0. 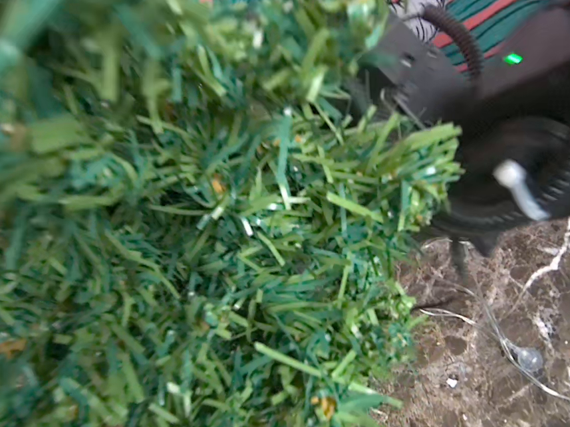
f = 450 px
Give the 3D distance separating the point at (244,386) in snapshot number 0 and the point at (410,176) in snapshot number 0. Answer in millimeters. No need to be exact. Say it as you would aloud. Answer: seventy-one millimetres
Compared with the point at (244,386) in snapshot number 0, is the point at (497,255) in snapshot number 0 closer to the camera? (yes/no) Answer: no
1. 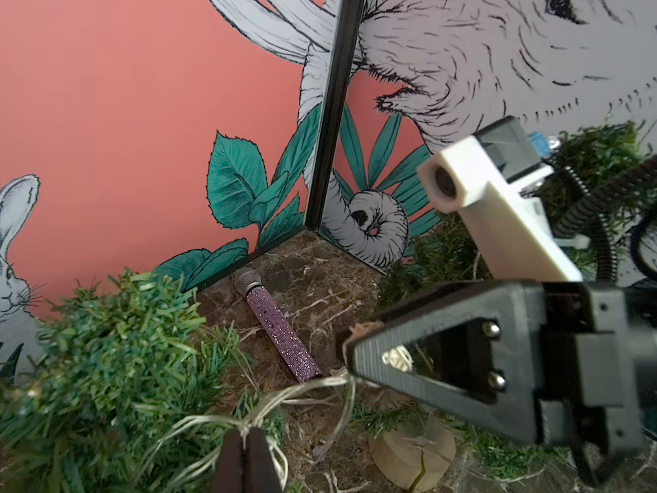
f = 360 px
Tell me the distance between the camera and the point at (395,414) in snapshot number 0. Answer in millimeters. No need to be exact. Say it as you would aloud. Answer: three hundred seventeen millimetres
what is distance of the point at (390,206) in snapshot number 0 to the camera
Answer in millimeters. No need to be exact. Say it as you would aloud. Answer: one hundred twenty-five millimetres
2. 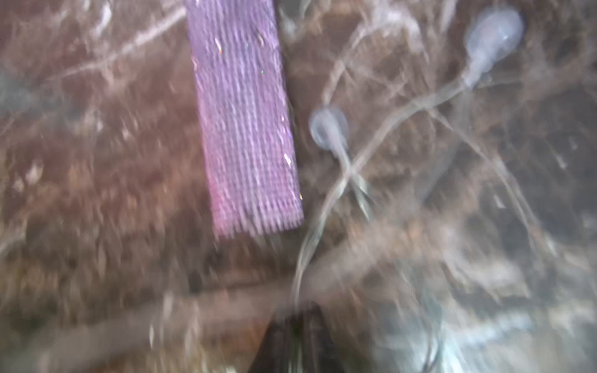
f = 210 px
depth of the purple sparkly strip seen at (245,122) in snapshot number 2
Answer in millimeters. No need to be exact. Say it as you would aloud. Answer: seventy-eight millimetres
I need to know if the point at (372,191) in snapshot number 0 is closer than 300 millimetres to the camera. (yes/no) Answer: yes
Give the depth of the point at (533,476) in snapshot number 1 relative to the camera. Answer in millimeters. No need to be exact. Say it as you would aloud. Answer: five hundred fifty millimetres
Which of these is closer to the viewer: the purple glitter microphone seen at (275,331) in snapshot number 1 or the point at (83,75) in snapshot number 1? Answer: the point at (83,75) in snapshot number 1
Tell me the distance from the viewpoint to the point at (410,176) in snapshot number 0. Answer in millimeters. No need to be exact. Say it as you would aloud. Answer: one hundred twenty-two millimetres
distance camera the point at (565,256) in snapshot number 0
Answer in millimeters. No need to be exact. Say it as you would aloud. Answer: four hundred seven millimetres
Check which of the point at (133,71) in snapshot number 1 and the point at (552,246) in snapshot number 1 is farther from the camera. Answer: the point at (133,71) in snapshot number 1
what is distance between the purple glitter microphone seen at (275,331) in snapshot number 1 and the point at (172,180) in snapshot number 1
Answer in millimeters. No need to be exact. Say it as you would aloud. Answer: two hundred ninety millimetres
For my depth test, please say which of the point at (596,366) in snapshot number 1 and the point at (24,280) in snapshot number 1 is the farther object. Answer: the point at (24,280) in snapshot number 1
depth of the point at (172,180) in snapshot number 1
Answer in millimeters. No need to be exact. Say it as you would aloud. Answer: five hundred fifty-nine millimetres
